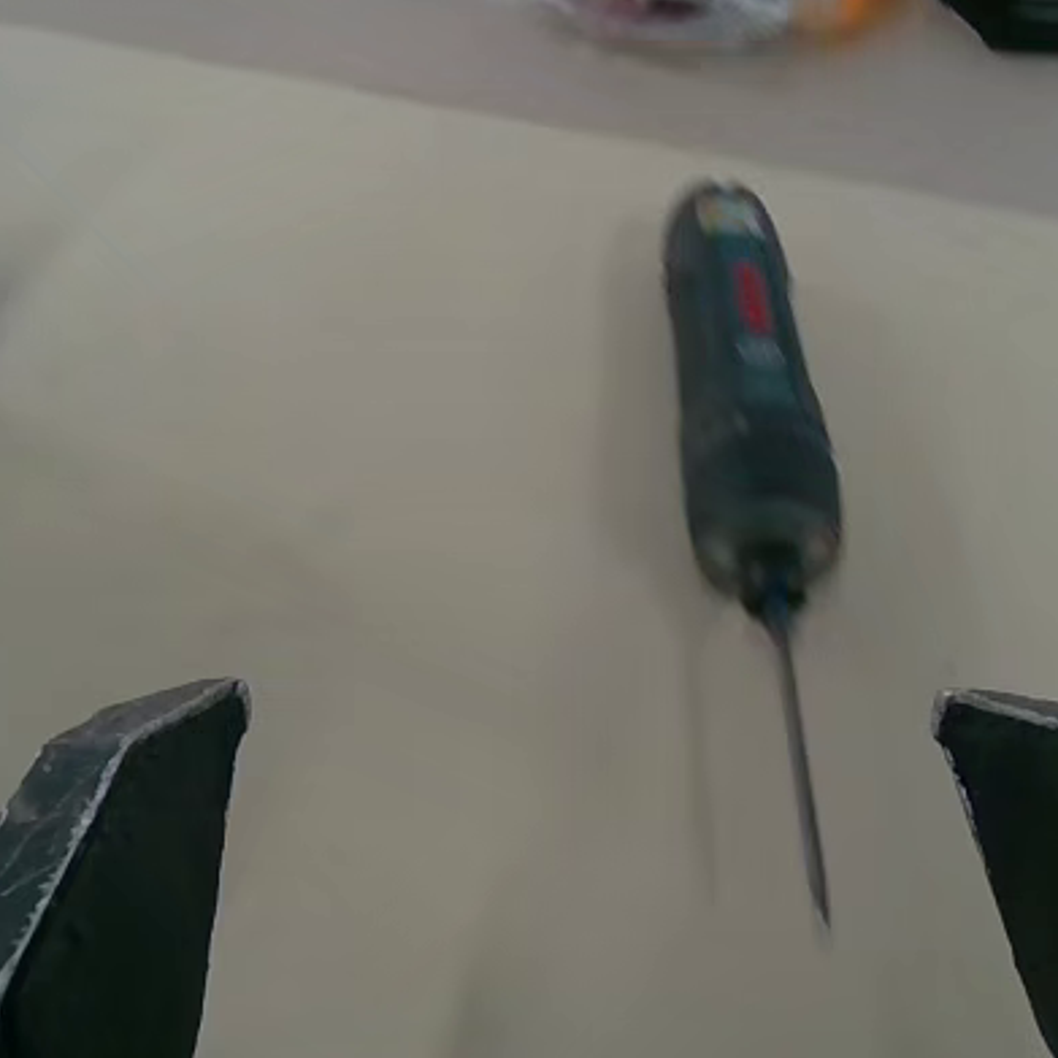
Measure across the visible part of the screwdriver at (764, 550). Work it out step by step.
Physical size ≈ 3.5 cm
Edge pixels: (697, 558), (842, 542)
Size in the image = sqrt((842 - 697)^2 + (558 - 542)^2) = 146 px
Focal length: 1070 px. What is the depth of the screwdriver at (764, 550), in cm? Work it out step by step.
Distance = focal length * physical size / size in the image = 1070 * 3.5 / 146 = 25.7 cm
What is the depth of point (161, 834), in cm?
7.8
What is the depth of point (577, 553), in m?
0.27
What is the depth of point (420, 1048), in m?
0.18
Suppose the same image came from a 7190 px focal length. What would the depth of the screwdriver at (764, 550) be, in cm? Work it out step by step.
Distance = focal length * physical size / size in the image = 7190 * 3.5 / 146 = 172.4 cm
